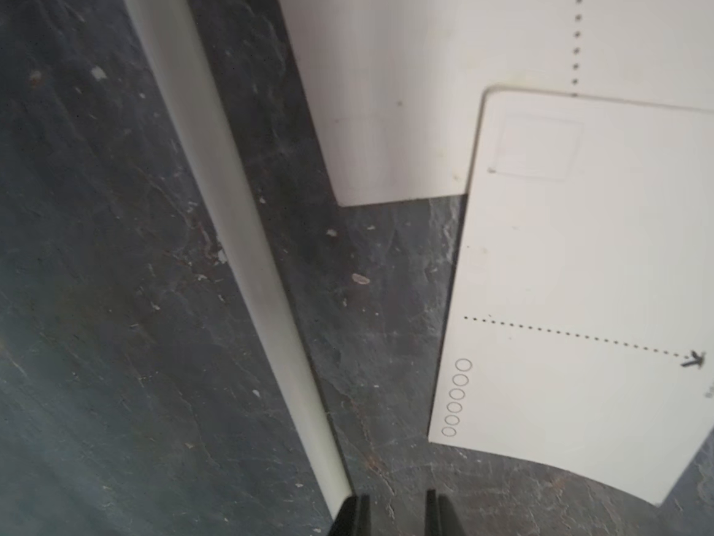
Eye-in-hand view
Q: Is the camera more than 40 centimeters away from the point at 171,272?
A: No
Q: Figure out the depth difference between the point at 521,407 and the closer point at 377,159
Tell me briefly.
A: Around 3.5 centimeters deeper.
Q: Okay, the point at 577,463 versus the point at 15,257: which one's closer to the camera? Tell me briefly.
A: That would be the point at 577,463.
